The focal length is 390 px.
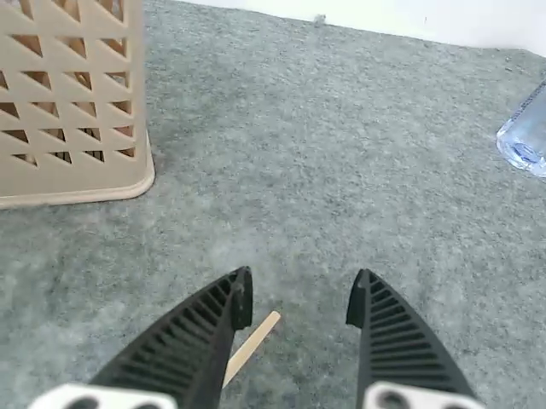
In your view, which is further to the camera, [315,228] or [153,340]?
[315,228]

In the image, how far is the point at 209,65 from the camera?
0.287 metres

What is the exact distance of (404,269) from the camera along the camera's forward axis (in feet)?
0.692

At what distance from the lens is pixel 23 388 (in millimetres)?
154

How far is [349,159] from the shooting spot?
0.254 metres

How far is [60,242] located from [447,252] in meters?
0.207

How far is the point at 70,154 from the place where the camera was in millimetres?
181

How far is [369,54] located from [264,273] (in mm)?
230

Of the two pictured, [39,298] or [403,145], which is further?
[403,145]

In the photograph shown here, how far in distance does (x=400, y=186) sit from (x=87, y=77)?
0.185m

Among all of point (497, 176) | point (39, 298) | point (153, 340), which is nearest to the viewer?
point (153, 340)

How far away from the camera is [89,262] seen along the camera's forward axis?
189 millimetres

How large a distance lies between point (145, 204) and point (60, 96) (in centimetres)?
7.1

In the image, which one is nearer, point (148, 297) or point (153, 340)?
point (153, 340)

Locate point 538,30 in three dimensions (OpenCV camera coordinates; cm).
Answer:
(27.1, -17.4, 38.7)

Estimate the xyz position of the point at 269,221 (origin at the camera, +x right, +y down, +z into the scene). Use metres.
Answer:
(0.000, 0.010, 0.217)

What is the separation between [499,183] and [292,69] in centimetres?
17.0

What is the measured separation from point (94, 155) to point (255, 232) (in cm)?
9.0

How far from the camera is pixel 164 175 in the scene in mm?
223

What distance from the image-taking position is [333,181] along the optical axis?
24.1cm

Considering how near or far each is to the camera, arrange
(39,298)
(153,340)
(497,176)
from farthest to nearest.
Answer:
(497,176)
(39,298)
(153,340)

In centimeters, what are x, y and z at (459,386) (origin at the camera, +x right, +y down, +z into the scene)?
(3.8, 3.7, 7.8)

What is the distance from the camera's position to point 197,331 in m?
0.096
